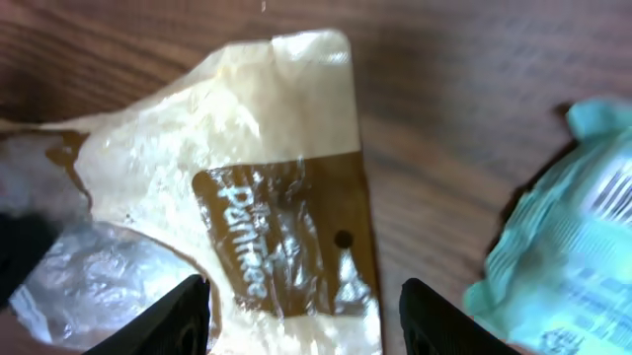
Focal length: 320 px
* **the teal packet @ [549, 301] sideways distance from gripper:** right 71 mm
